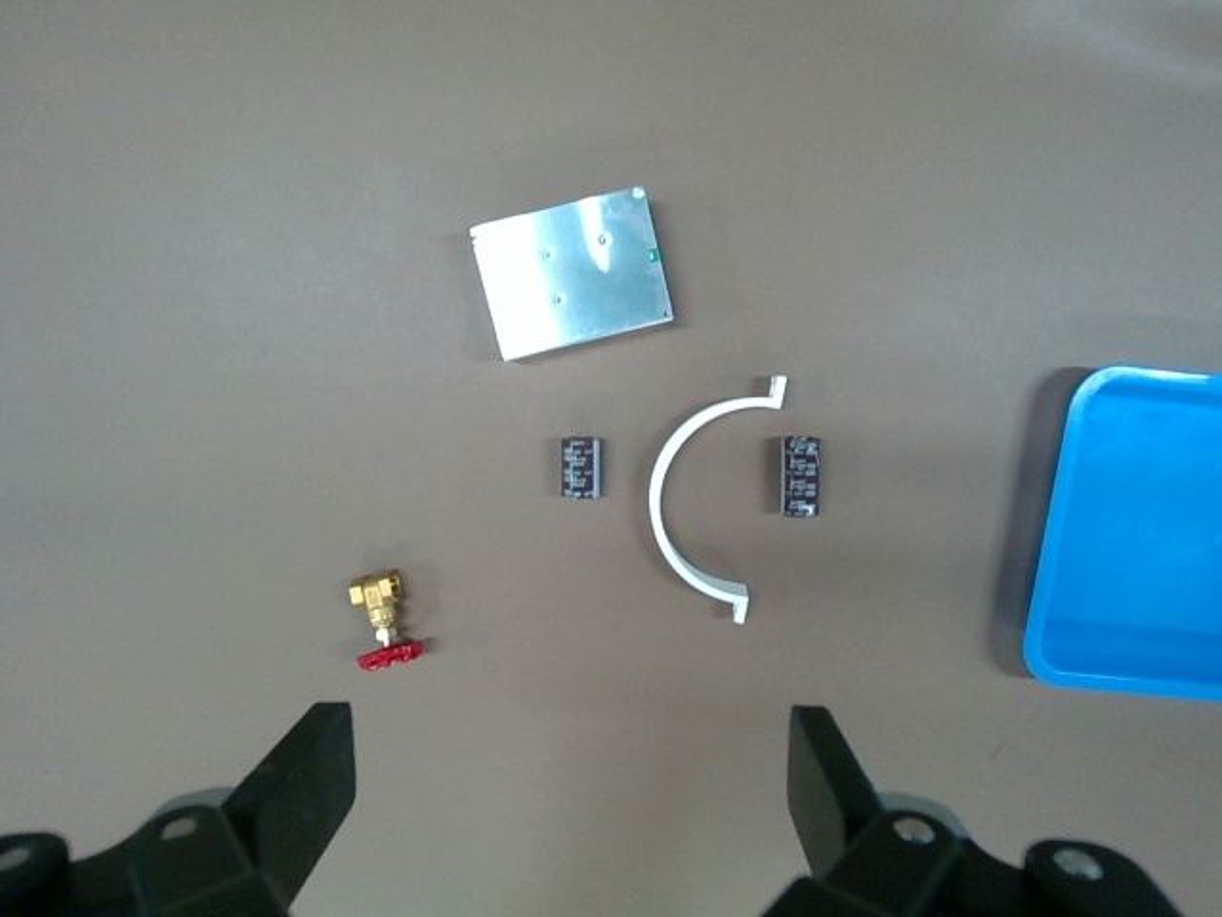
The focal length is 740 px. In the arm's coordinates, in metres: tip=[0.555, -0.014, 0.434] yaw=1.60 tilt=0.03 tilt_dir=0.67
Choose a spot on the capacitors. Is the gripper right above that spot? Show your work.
Capacitors: at (583, 465)
Going straight down, the gripper lands at: (594, 486)
Gap right in the picture: about -0.008 m
Gap up in the picture: about 0.017 m
Picture right, in the arm's axes = (cos(yaw), sin(yaw)) = (cos(1.60), sin(1.60)) = (-0.029, 1.000)
Picture up, in the arm's axes = (-sin(yaw), cos(yaw)) = (-1.000, -0.029)
Move = gap right * picture right + gap up * picture up = -0.008 * (-0.029, 1.000) + 0.017 * (-1.000, -0.029) = (-0.017, -0.008) m
Goal = tip + move = (0.555, -0.014) + (-0.017, -0.008) = (0.538, -0.022) m
Length of the move = sqrt((-0.017)^2 + (-0.008)^2) = 0.019 m
Lined up (within 0.02 m)? 0.019 < 0.02, so yes
